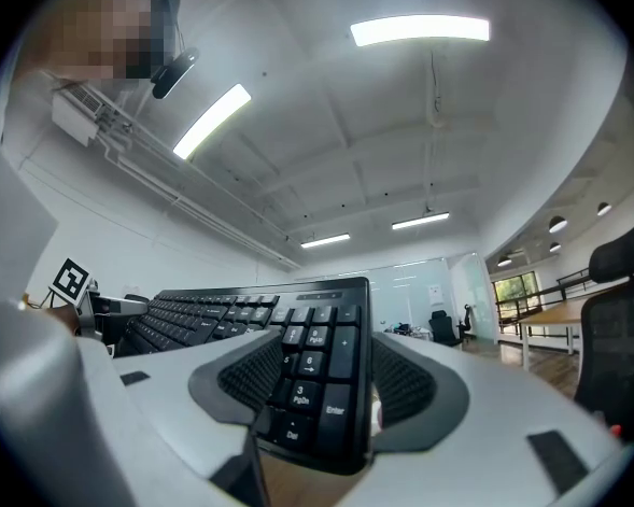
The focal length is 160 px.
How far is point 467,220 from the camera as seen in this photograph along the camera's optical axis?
3.267 m

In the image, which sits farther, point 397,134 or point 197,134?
point 397,134

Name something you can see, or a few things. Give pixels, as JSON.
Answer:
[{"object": "black keyboard", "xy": [207, 306]}]

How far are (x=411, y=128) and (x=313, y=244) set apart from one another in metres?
2.966

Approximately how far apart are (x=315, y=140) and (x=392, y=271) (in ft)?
10.891

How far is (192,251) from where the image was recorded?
259.0 cm

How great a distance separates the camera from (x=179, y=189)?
2.323 metres

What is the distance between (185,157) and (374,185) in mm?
3263

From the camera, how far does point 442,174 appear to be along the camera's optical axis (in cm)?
268.1

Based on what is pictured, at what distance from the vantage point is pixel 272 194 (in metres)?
3.432

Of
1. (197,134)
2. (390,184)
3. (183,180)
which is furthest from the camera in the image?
(390,184)

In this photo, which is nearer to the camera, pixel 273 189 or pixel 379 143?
pixel 379 143

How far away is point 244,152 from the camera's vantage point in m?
2.418

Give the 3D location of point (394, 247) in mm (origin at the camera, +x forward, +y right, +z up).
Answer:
(3998, 2032, 170)

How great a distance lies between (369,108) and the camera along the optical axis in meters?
1.779

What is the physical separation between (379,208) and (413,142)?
61.86 inches

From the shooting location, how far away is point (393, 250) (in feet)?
13.067

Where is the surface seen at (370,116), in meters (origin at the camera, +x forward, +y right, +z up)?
(1.904, 0.776, 2.024)
